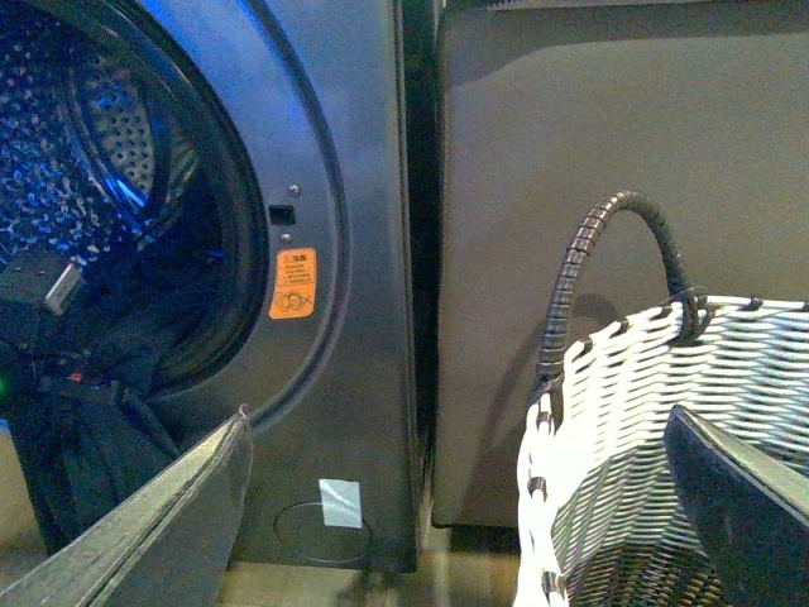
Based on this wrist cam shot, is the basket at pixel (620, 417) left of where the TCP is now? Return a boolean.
False
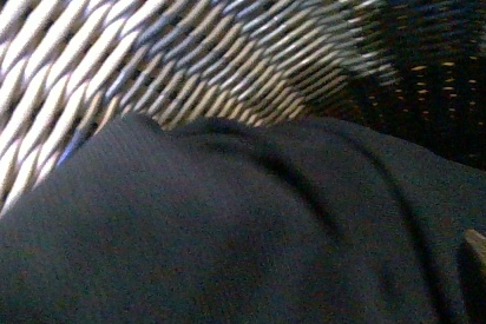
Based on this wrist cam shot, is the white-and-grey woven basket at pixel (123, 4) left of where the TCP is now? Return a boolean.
True
